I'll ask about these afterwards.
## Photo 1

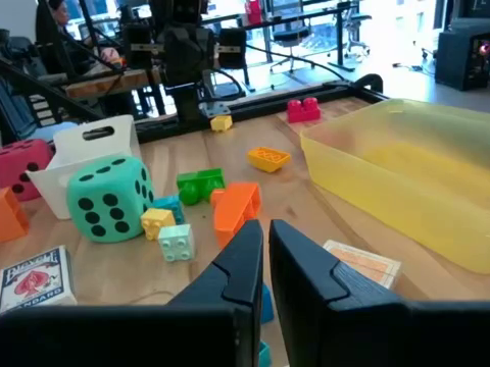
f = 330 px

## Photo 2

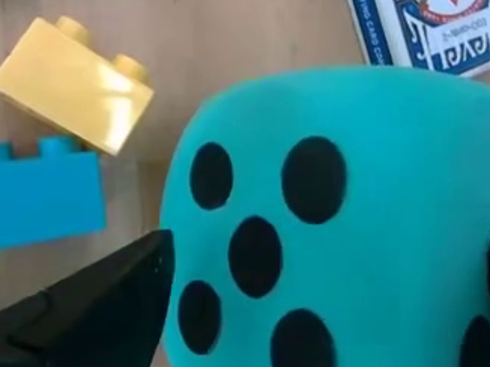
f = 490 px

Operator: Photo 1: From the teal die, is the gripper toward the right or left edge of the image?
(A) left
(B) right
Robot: B
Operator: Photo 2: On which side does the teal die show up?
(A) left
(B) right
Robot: B
